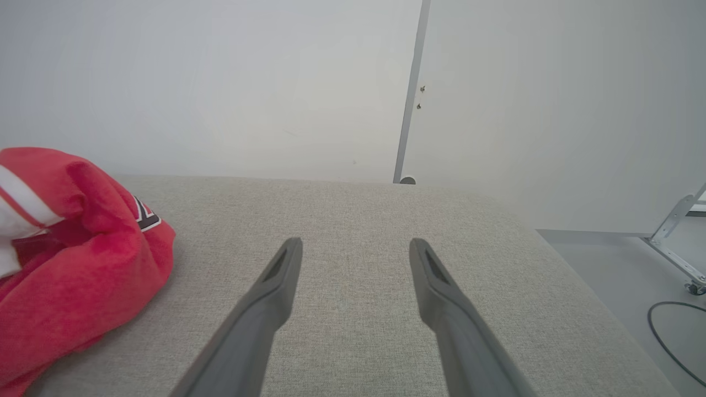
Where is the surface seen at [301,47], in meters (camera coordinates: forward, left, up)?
(0.522, 0.097, 0.289)

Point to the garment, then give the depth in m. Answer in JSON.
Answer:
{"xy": [83, 265], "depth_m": 0.166}

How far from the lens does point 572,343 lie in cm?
23.0

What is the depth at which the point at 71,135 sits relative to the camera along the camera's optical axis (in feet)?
1.85

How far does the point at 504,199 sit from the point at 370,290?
67.6 cm

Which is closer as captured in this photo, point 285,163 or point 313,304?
point 313,304

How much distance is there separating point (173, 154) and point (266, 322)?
0.66 metres

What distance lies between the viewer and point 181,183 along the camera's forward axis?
15.74 inches

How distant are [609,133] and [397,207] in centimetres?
70.0

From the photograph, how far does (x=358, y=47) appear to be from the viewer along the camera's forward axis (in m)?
0.53

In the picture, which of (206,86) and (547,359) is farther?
(206,86)

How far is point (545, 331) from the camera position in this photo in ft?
0.78

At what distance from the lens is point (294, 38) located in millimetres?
514

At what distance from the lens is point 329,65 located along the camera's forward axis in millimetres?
543

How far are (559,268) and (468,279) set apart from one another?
138 mm

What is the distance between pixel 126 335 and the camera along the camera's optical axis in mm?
196

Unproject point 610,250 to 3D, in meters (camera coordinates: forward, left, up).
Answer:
(0.921, -0.901, -0.184)

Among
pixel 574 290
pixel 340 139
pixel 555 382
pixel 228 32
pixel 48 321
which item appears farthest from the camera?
pixel 340 139
